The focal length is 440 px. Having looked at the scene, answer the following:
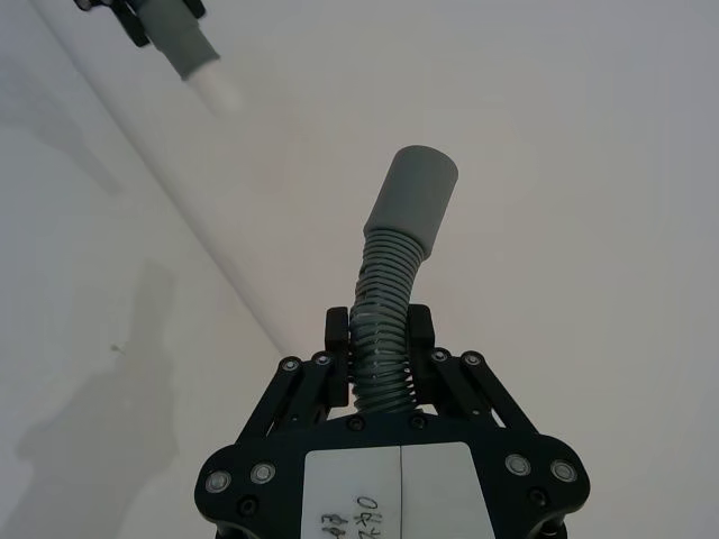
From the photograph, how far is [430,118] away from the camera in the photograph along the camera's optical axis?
1.363 feet

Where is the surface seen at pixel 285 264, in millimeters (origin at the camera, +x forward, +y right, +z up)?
(477, -82, 5)

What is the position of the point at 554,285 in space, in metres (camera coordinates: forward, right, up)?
(0.416, 0.182, -0.016)

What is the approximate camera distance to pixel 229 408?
0.37m

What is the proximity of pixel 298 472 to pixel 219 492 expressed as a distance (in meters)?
0.02

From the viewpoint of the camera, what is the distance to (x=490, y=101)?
1.339 ft

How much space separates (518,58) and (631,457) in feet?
1.28

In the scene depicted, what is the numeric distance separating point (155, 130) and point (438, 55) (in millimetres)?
298

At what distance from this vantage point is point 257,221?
47.1cm

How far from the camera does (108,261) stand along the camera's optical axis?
34.3 centimetres

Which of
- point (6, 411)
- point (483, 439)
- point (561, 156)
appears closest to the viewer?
point (483, 439)

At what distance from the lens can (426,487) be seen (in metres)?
0.10

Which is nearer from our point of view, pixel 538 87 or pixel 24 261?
pixel 24 261

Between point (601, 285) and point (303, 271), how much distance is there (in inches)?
11.47

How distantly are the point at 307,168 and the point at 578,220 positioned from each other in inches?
10.36

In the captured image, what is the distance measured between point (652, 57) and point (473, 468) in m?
0.42

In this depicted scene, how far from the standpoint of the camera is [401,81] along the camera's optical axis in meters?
0.41

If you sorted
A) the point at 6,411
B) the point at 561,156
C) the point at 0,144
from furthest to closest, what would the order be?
the point at 561,156 > the point at 0,144 > the point at 6,411

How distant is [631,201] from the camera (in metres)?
0.39

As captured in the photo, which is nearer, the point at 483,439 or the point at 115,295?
the point at 483,439

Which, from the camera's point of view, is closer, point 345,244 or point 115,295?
point 115,295

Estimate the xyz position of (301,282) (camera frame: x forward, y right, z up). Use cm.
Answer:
(47.8, -6.5, -1.4)

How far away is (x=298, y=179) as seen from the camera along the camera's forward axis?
0.45 metres
